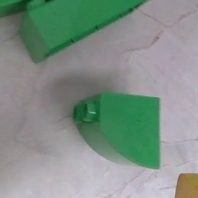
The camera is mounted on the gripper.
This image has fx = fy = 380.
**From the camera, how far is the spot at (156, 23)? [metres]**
Approx. 0.215 m.

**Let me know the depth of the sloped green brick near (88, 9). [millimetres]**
Approx. 168 mm.

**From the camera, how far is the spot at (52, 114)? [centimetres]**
Approx. 18.8 cm.

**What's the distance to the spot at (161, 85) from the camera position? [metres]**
Approx. 0.211 m.

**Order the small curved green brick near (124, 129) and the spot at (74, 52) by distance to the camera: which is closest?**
The small curved green brick near (124, 129).

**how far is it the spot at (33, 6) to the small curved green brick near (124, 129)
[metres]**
Approx. 0.068 m.

